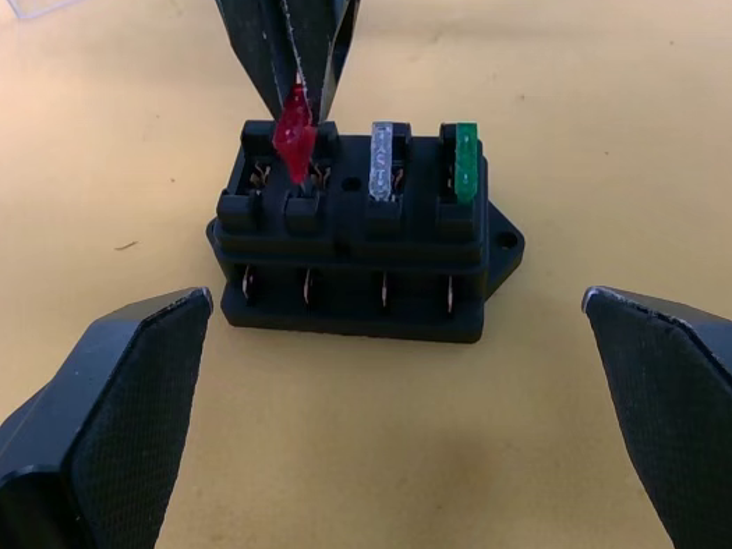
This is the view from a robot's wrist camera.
The camera is separated from the grey fuse near (382,160) by 119 mm.
In this image, the depth of the point at (421,300) is roughly 130 mm.
The real-world distance between the red fuse near (294,145) and the black fuse box near (360,244) is approximately 25 mm.
In camera coordinates, the green fuse near (462,160) has a depth of 116 mm.
